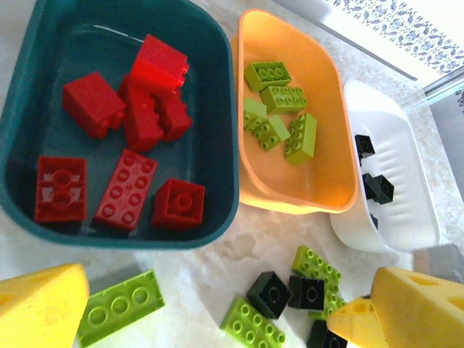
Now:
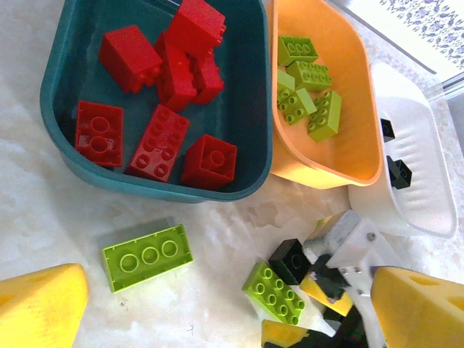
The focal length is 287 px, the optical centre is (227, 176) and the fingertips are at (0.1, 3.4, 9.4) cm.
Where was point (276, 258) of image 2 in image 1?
[254, 292]
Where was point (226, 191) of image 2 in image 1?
[194, 238]
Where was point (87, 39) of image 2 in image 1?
[49, 87]
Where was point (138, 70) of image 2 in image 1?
[100, 118]
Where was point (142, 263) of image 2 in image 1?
[111, 315]
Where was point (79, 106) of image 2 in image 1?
[39, 162]
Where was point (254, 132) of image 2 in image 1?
[222, 170]
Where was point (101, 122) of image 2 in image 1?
[64, 175]
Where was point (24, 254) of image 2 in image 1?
out of view
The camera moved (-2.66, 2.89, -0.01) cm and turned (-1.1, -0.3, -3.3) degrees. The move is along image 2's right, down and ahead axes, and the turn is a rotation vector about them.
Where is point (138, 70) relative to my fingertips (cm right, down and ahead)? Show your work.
In image 1: (100, 118)
Lens distortion: small
Corrected for the turn = (100, 118) rotated by (1.1, 0.3, 3.3) degrees = (105, 105)
Disparity in y = 105 - 70 = 35 px
Pixels from centre = 105 - 176 = -71 px
Depth = (focal length * move down - pixels from centre * move ahead) / disparity = (287 * 2.89 - (-71) * (-0.01)) / 35 = (829.43 - 0.71) / 35 = 828.72 / 35 = 23.7 cm
Right of the camera = (x - centre x) * depth / focal length = (138 - 227) * 23.7 / 287 = -7.3 cm
Down from the camera = (y - centre y) * depth / focal length = (70 - 176) * 23.7 / 287 = -8.8 cm
From the fingertips = (right, down, depth) - fingertips = (-7.3, -8.8, 23.7) - (0.1, 3.4, 9.4) = (-7.4, -12.2, 14.3) cm
Between the fingers? no
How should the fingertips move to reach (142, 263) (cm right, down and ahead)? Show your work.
In image 1: (111, 315)
Lens distortion: small
Corrected for the turn = (111, 315) rotated by (1.1, 0.3, 3.3) degrees = (106, 301)
Disparity in y = 301 - 263 = 38 px
Pixels from centre = 301 - 176 = 125 px
Depth = (focal length * move down - pixels from centre * move ahead) / disparity = (287 * 2.89 - 125 * (-0.01)) / 38 = (829.43 - (-1.25)) / 38 = 830.68 / 38 = 21.9 cm
Right of the camera = (x - centre x) * depth / focal length = (142 - 227) * 21.9 / 287 = -6.5 cm
Down from the camera = (y - centre y) * depth / focal length = (263 - 176) * 21.9 / 287 = 6.6 cm
From the fingertips = (right, down, depth) - fingertips = (-6.5, 6.6, 21.9) - (0.1, 3.4, 9.4) = (-6.6, 3.2, 12.5) cm
Between the fingers? no
